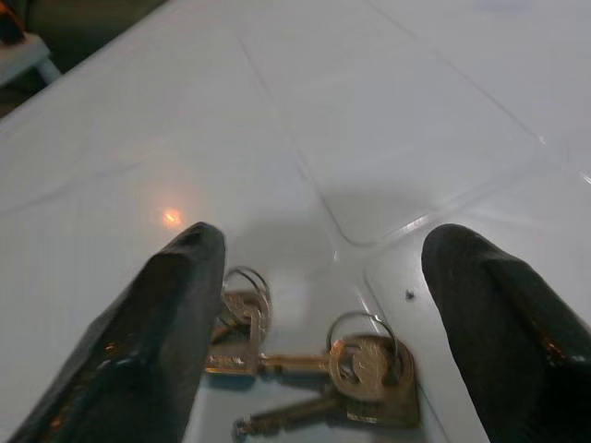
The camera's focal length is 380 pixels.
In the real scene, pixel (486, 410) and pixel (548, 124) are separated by 18 cm, point to point.
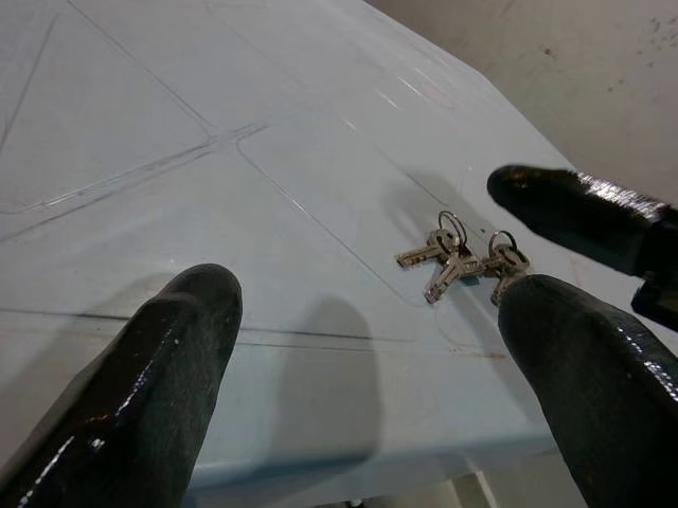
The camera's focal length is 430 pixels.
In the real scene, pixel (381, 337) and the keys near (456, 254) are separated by 9 cm, point to point.
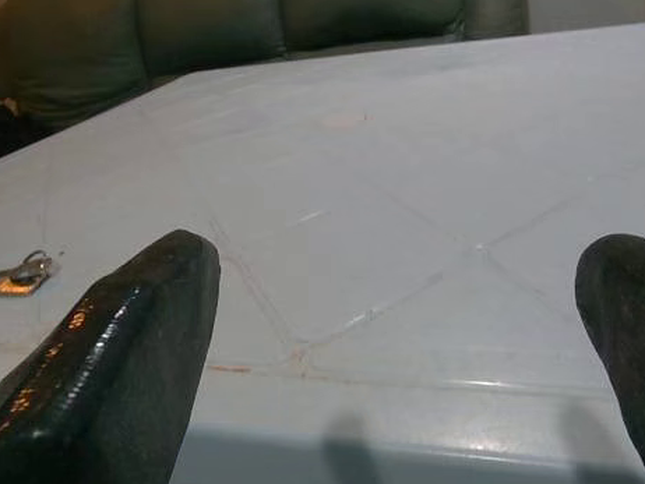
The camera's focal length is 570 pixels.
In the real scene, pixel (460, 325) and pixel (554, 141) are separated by 24 cm, point to point.
